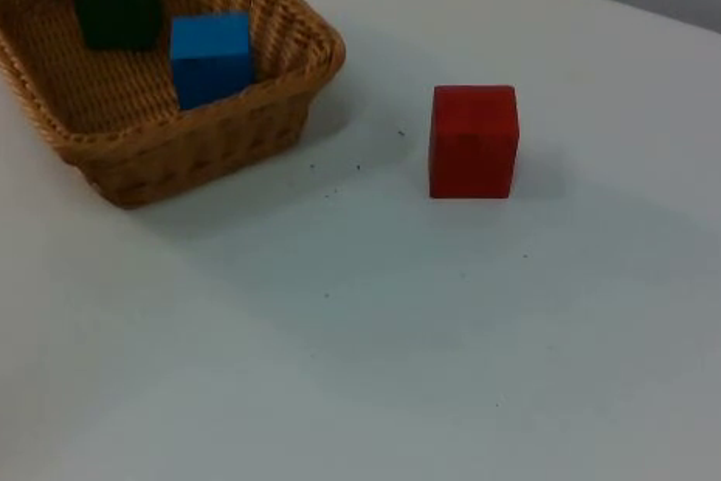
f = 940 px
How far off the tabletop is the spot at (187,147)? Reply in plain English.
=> Measured up from the tabletop, the spot at (187,147) is at 0.042 meters.
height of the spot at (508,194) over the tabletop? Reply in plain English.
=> The spot at (508,194) is 0.000 meters above the tabletop.
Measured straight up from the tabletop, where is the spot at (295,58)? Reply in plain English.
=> Relative to the tabletop, the height of the spot at (295,58) is 0.041 meters.
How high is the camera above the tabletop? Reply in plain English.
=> The lens's height over the tabletop is 0.390 meters.
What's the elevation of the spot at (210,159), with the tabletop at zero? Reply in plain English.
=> Measured up from the tabletop, the spot at (210,159) is at 0.022 meters.
